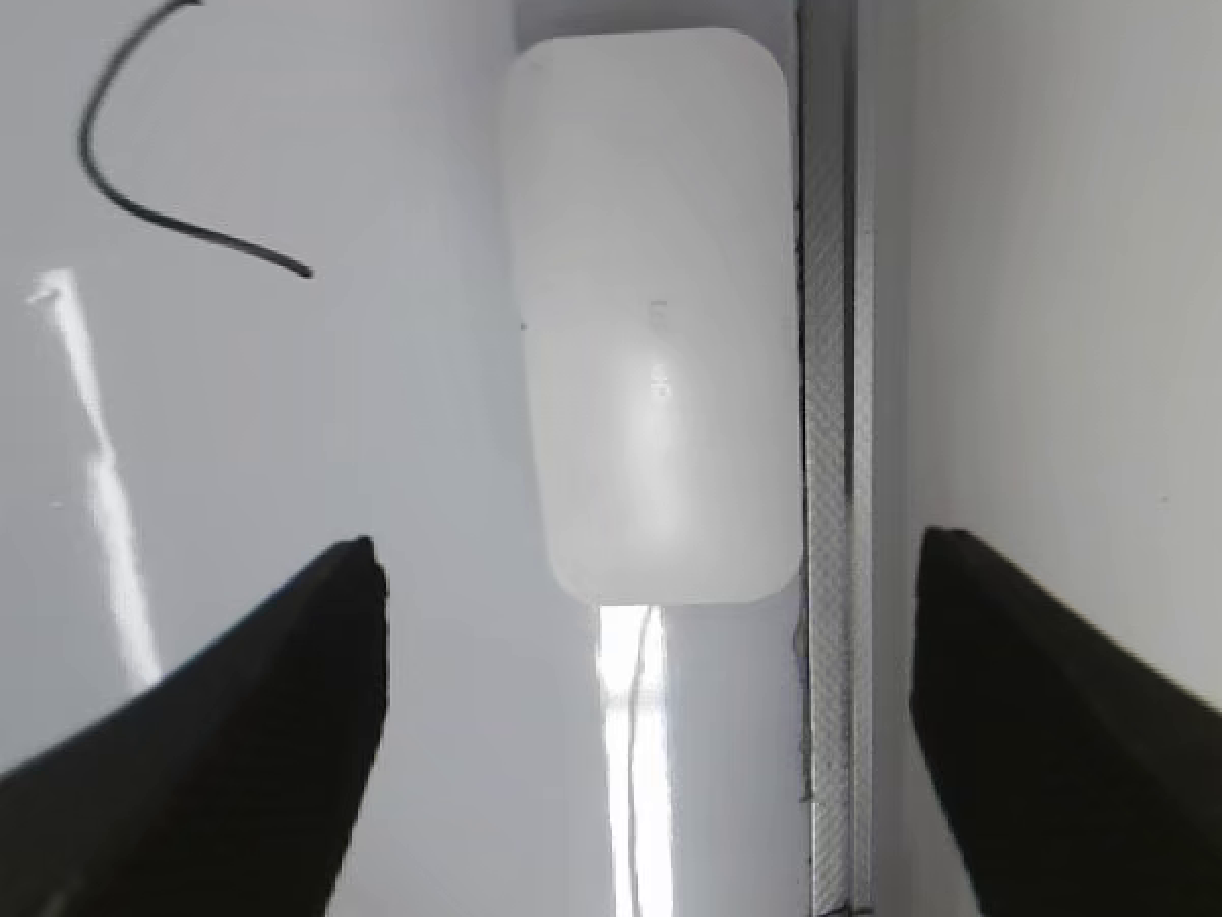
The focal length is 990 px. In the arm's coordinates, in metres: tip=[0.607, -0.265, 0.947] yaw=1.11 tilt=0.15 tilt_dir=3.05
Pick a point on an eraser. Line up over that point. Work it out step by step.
Eraser: at (655, 318)
Going straight down, the gripper lands at: (662, 363)
Offset right in the image ≈ -0.002 m
Offset up in the image ≈ 0.010 m
Image right, in the arm's axes = (cos(yaw), sin(yaw)) = (cos(1.11), sin(1.11)) = (0.445, 0.896)
Image up, in the arm's axes = (-sin(yaw), cos(yaw)) = (-0.896, 0.445)
Move = offset right × image right + offset up × image up = -0.002 × (0.445, 0.896) + 0.010 × (-0.896, 0.445) = (-0.010, 0.003) m
Target = tip + move = (0.607, -0.265) + (-0.010, 0.003) = (0.597, -0.262) m
Length of the move = √((-0.010)² + 0.003²) = 0.010 m
Lined up already (within 0.02 m)? 0.010 < 0.02, so yes
